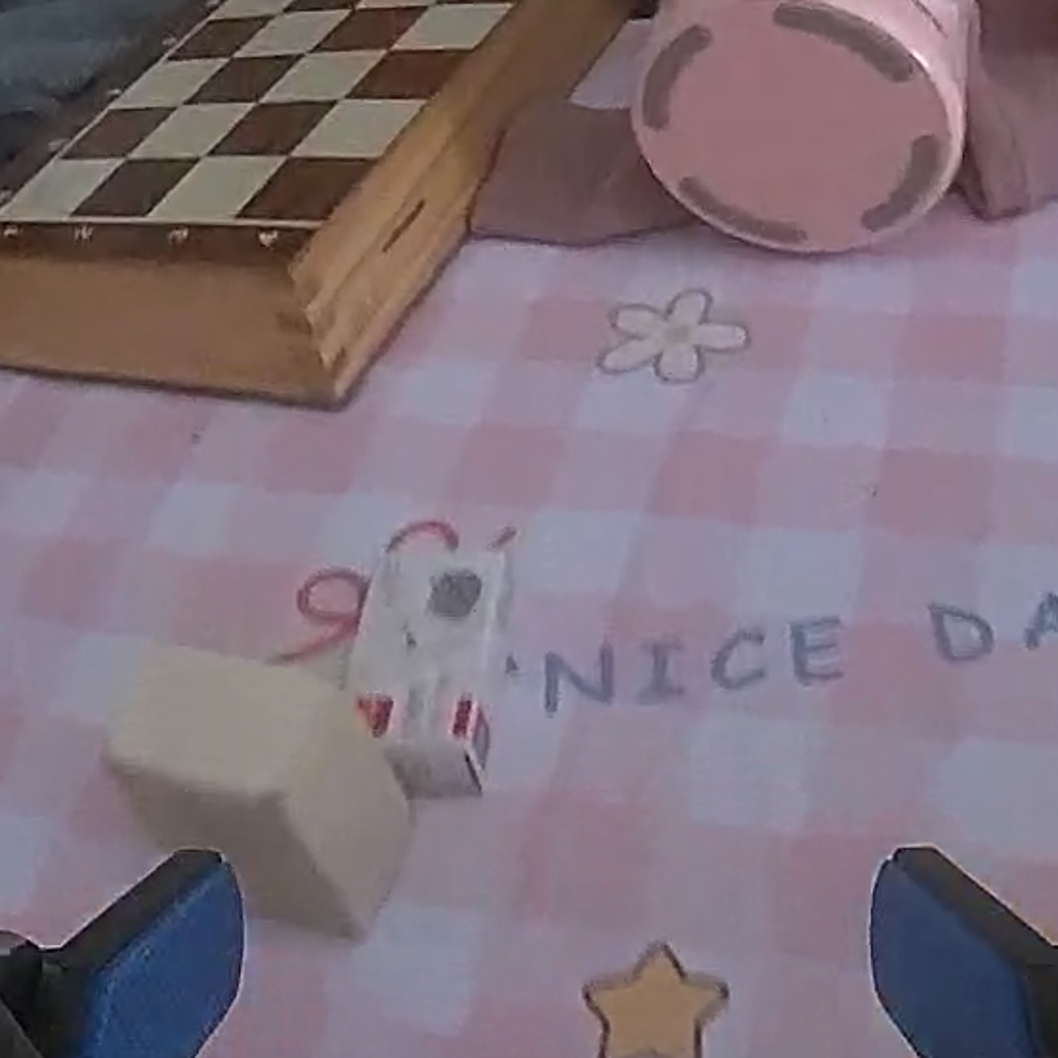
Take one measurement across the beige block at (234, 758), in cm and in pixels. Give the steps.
Physical size ≈ 6.4 cm
Edges: (128, 682), (396, 873)
Size in the image = √((396 - 128)² + (873 - 682)²) = 329 px
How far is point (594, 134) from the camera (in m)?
0.442
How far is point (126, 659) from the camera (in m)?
0.339
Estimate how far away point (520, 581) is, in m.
0.329
